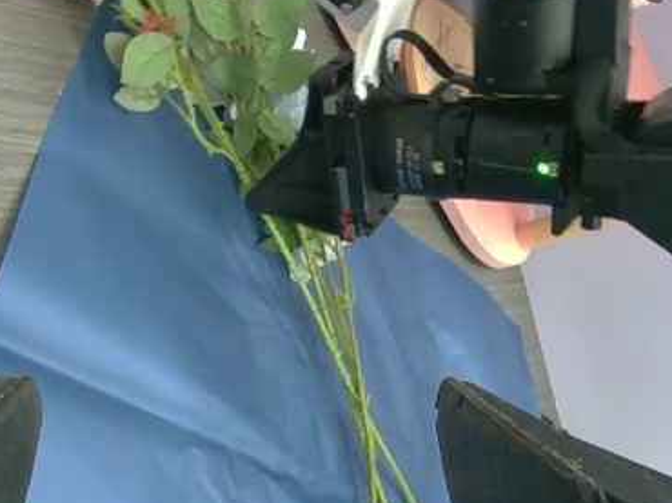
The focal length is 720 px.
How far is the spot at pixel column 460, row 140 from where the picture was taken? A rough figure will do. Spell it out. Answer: Thirty-nine centimetres
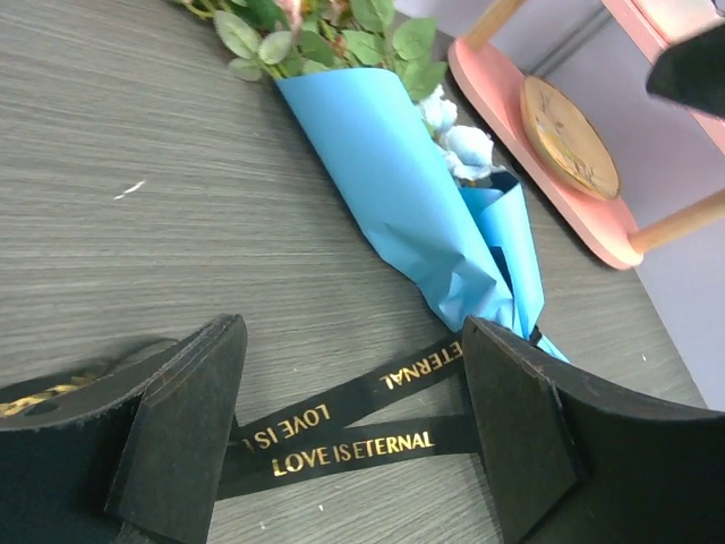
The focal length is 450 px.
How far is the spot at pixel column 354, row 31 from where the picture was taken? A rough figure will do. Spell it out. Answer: Thirty-eight centimetres
